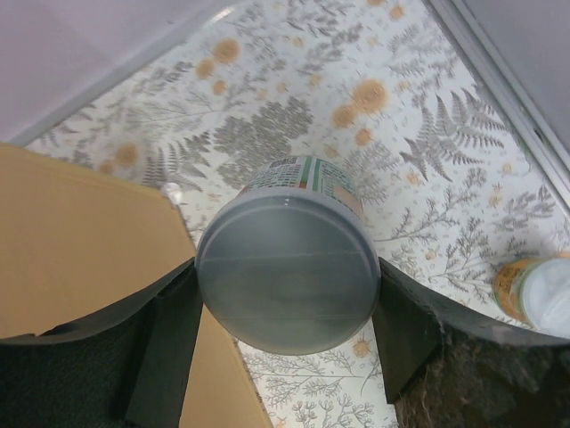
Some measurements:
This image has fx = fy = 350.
**Question:** How much further away from here is the surface at <59, 111> than the surface at <368, 352>? Reply in plain English.
**Answer:** Measured from the camera, the surface at <59, 111> sits behind the surface at <368, 352> by 14.0 cm.

**Question:** distance camera the surface at <384, 409>
Reply in plain English.
**Answer:** In camera coordinates, the surface at <384, 409> has a depth of 41.6 cm.

**Question:** depth from camera for the surface at <352, 136>
Reply in plain English.
**Answer:** As far as I can tell, the surface at <352, 136> is 45.5 cm from the camera.

**Question:** Could you work out the distance between the surface at <322, 55> and the surface at <368, 352>? Reply in plain English.
**Answer:** The actual distance between the surface at <322, 55> and the surface at <368, 352> is close to 39.3 cm.

**Question:** Give the depth of the surface at <263, 381> relative to the camera. Reply in plain English.
**Answer:** The camera depth at the surface at <263, 381> is 45.2 cm.

